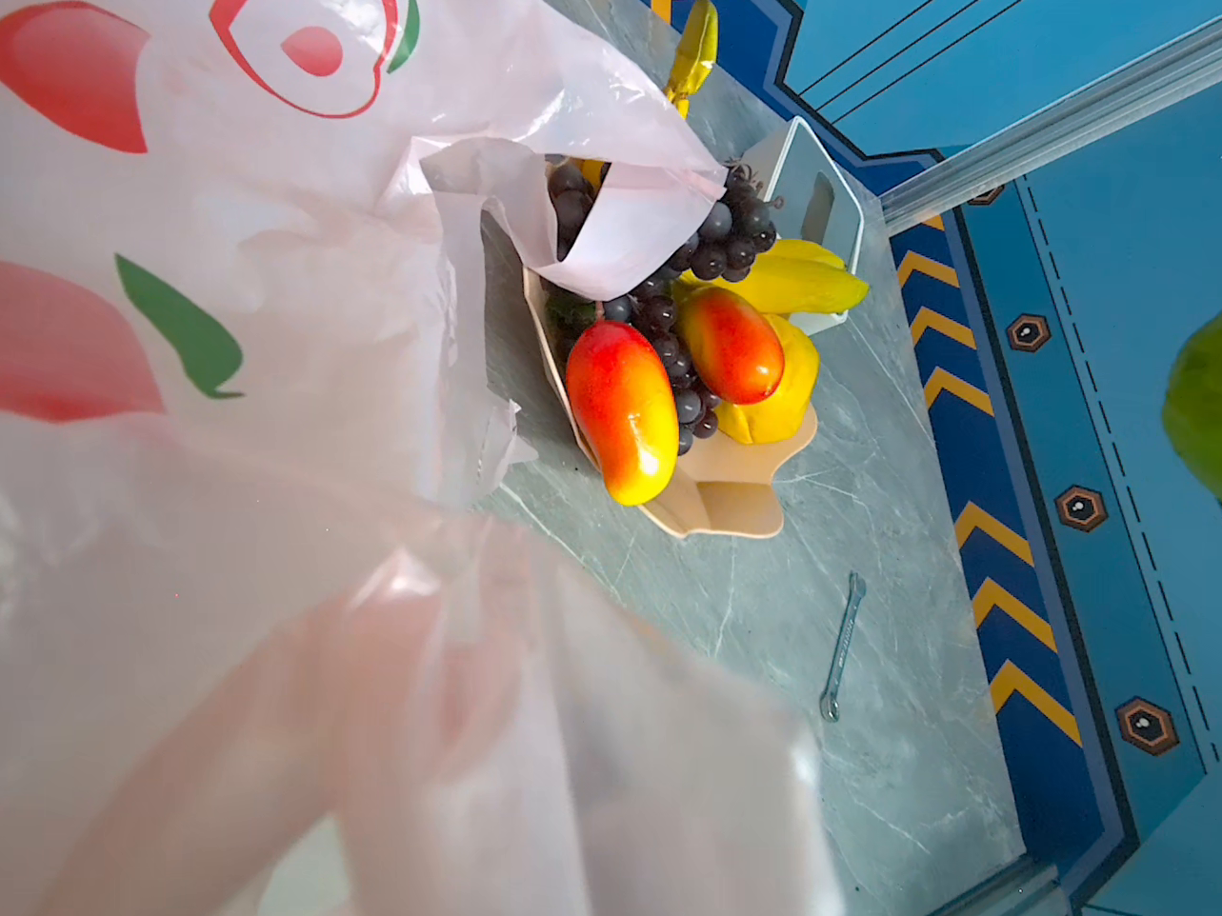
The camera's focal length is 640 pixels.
Input: What length does the mango @ (621, 396) have? A rough figure will do.
Output: around 8 cm
Input: For this photo, is the mango @ (621, 396) or the beige plate @ (716, 499) closer to the camera?
Output: Looks like the mango.
Input: Determine the physical width of the mango @ (621, 396). A rough figure will do.
Output: Around 5 cm, I'd say.
